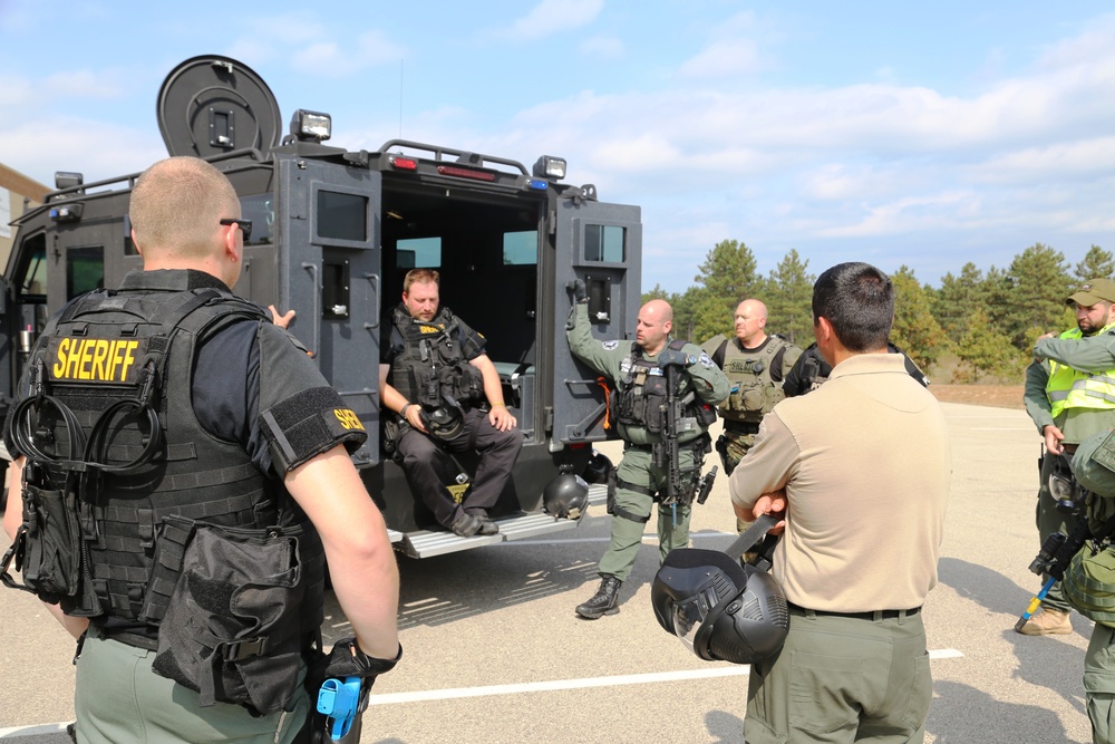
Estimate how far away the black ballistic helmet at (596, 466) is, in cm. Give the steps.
Edges: (603, 453), (589, 483)
Physical size ~ 22.9 cm
Size in the image = sqrt((603 - 589)**2 + (483 - 453)**2) = 33 px
Focal length ~ 900 px
Depth = focal length * physical size / size in the image = 900 * 22.9 / 33 = 624.5 cm
